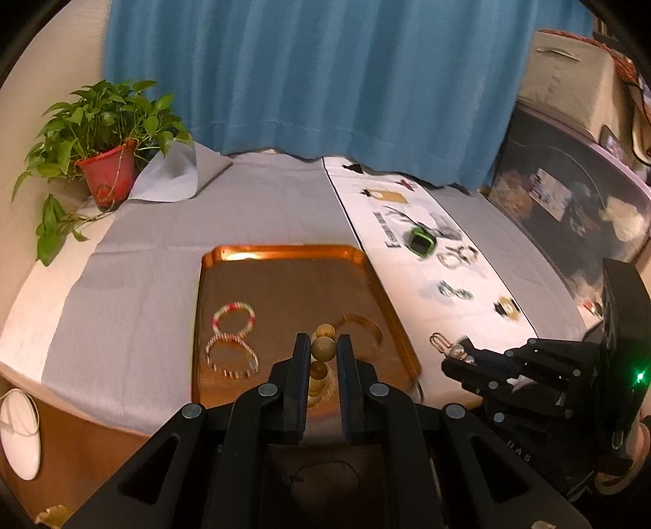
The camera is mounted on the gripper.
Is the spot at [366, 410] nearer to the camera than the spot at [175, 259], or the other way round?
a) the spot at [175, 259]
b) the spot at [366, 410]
b) the spot at [366, 410]
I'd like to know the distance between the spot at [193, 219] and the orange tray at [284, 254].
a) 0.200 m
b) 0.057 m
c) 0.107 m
a) 0.200 m
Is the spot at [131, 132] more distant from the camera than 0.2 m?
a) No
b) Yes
b) Yes
